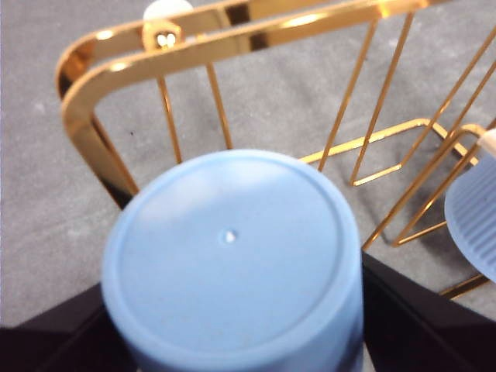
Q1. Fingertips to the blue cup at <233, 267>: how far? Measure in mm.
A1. Approximately 56 mm.

